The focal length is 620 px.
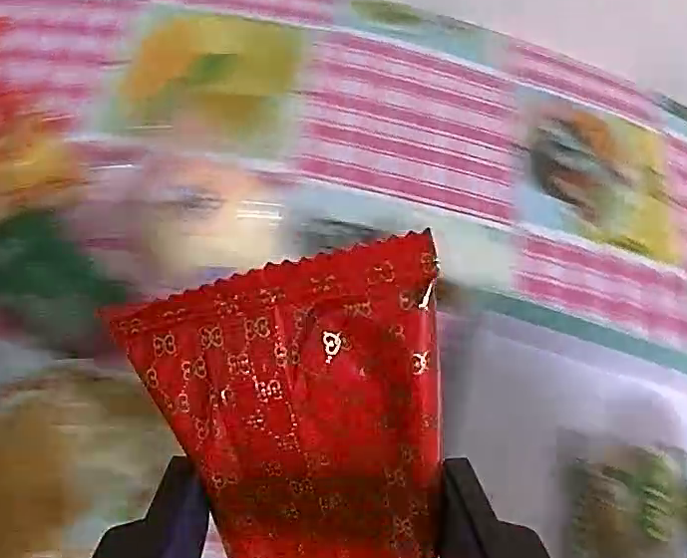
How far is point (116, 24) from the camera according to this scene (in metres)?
0.35

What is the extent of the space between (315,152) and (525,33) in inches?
8.04

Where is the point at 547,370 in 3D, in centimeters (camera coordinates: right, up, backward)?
(9.8, -4.3, -28.0)

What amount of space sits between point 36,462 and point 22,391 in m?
0.03

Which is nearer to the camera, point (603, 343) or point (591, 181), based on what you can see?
point (603, 343)

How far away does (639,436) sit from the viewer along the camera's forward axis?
0.27 meters

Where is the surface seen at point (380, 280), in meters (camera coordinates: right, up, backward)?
(0.006, 0.000, -0.099)

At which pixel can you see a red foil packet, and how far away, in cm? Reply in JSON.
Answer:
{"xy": [318, 450], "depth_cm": 10.2}

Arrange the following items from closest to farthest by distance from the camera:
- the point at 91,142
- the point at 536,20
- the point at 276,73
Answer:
1. the point at 91,142
2. the point at 276,73
3. the point at 536,20

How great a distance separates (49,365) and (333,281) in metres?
0.19

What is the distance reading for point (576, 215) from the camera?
0.34 metres

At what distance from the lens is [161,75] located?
334 millimetres

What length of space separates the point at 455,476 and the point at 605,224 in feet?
0.93

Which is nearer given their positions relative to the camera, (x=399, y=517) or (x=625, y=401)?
(x=399, y=517)

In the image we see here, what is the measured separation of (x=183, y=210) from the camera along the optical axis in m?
0.24

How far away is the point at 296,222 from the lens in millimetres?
301

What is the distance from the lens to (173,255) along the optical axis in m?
0.24

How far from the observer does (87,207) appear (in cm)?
26.7
